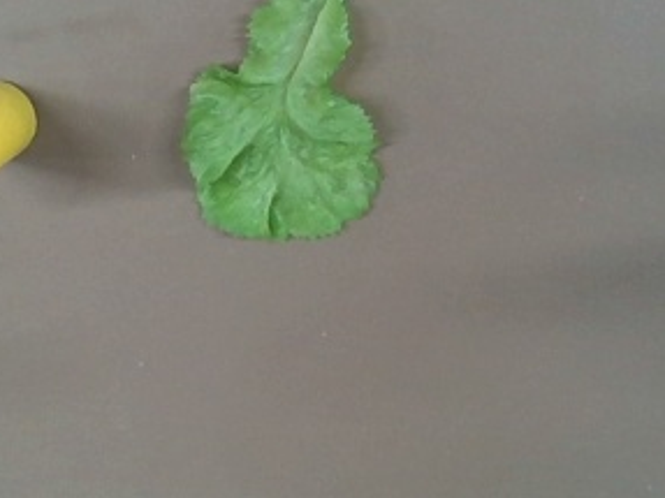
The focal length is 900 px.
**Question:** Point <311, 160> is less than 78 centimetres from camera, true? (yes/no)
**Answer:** yes

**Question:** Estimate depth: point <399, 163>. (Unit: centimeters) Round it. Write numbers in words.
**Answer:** fifty-four centimetres

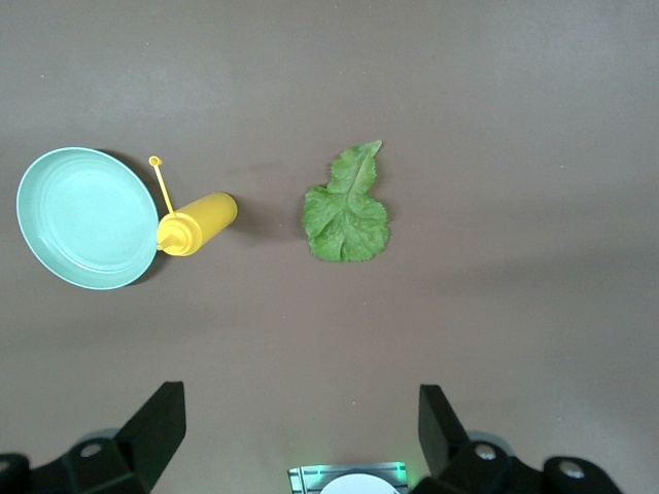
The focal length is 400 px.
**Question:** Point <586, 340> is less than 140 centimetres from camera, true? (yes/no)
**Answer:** yes

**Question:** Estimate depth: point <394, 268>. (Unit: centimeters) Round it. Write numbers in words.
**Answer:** fifty-six centimetres

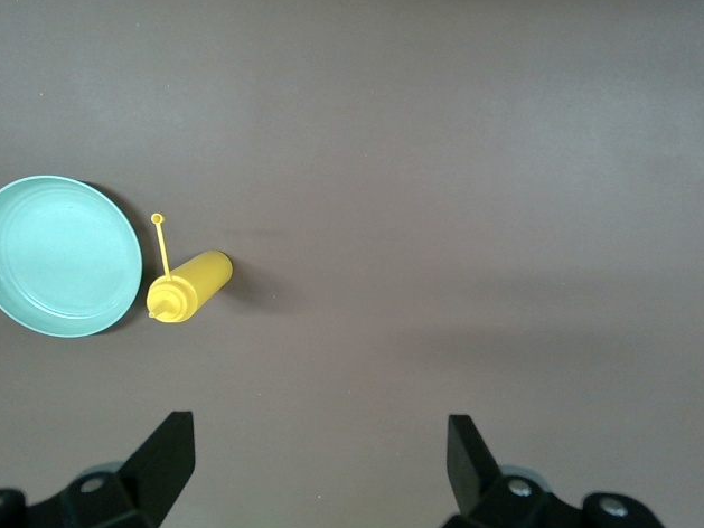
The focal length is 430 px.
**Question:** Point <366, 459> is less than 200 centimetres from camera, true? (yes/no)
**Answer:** yes

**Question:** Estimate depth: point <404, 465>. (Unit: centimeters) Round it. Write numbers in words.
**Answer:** sixty-one centimetres

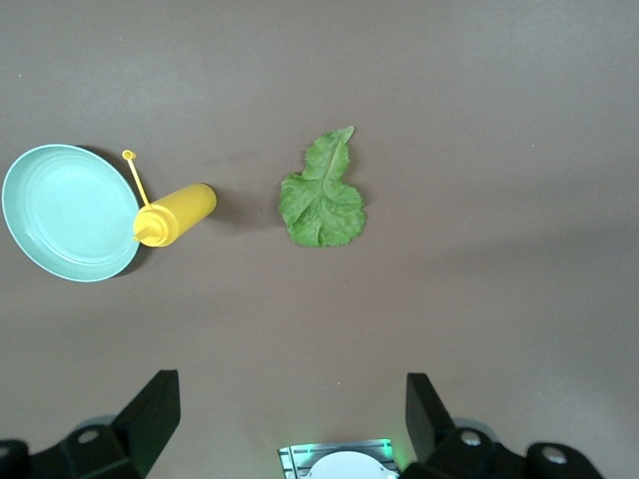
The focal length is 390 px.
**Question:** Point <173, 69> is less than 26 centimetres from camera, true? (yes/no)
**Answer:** no

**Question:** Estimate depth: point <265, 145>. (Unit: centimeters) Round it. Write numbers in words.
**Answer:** fifty-two centimetres

